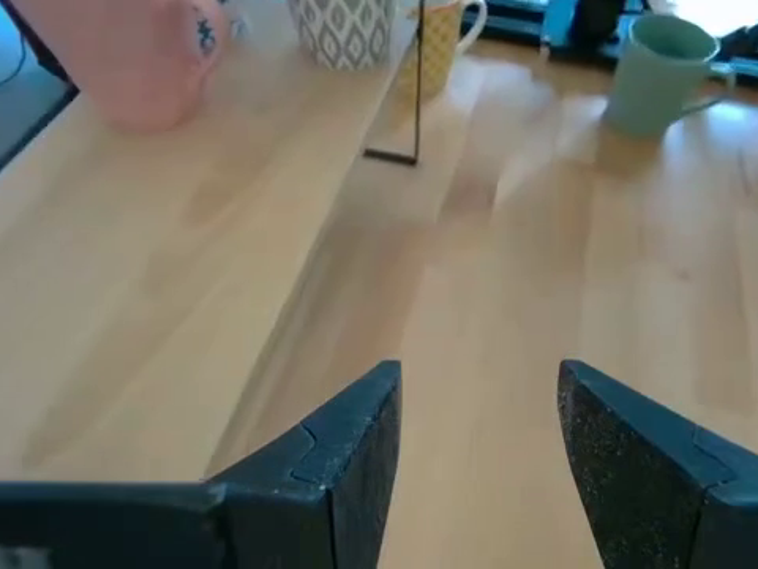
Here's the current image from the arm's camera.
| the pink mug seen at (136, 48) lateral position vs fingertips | Left 16.9 cm |
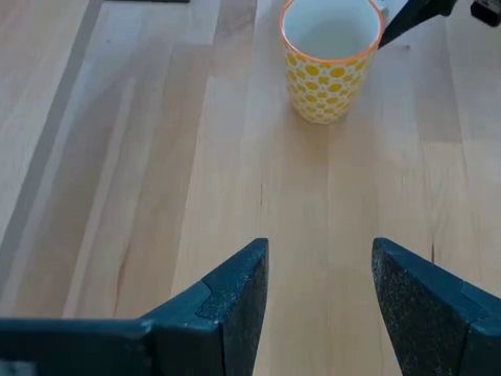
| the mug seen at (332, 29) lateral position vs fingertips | Right 3.1 cm |
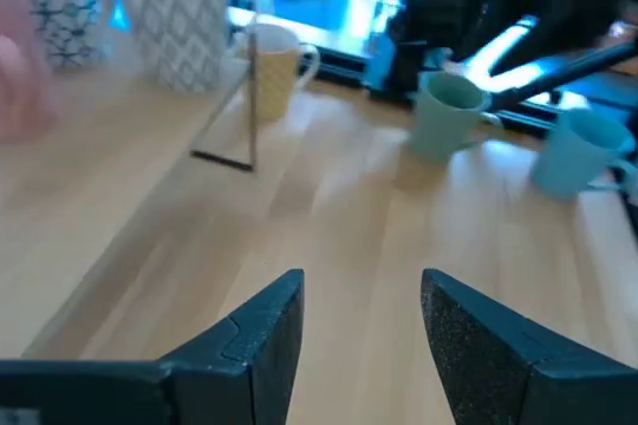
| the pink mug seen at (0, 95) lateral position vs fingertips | Left 23.0 cm |
